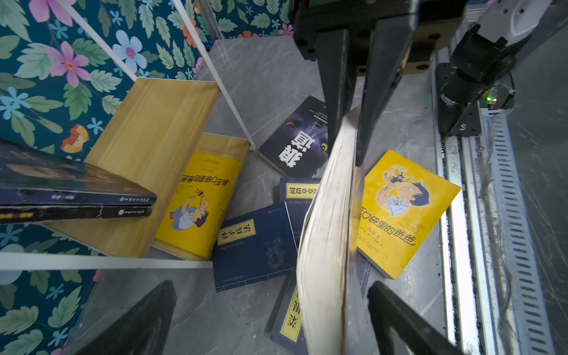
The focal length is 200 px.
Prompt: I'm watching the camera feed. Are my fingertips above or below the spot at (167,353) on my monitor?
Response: Above.

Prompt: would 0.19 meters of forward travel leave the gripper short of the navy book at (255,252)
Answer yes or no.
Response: Yes.

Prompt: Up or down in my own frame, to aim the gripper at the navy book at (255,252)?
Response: down

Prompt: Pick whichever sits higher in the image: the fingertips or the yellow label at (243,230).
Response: The yellow label at (243,230).

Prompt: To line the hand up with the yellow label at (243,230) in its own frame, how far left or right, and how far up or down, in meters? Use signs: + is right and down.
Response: -0.067, 0.199

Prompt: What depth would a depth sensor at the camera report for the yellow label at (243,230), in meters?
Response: 0.430

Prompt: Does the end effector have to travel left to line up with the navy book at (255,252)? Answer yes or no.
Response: Yes.

